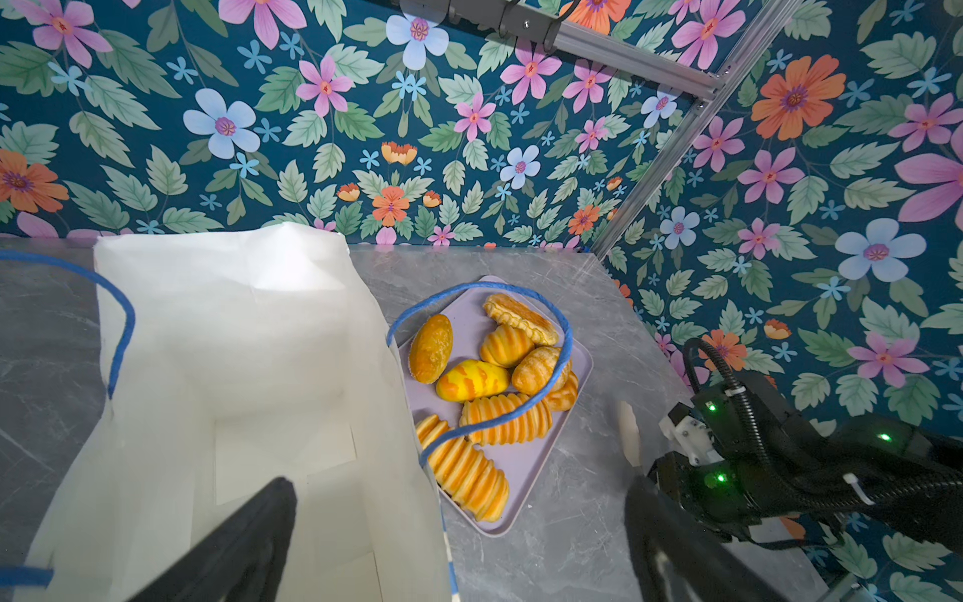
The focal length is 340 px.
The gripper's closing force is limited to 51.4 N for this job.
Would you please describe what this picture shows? An open white bag with blue handles stands on a grey marbled surface beside a lavender tray of bread-like items, with a black robotic device at the right and floral wallpaper behind.
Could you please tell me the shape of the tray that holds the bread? Rectangular with rounded corners
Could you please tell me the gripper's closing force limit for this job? 51.4 N
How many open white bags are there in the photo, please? One
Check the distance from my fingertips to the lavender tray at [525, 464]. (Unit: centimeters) Roughly 44.3 cm
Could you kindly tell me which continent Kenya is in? Africa
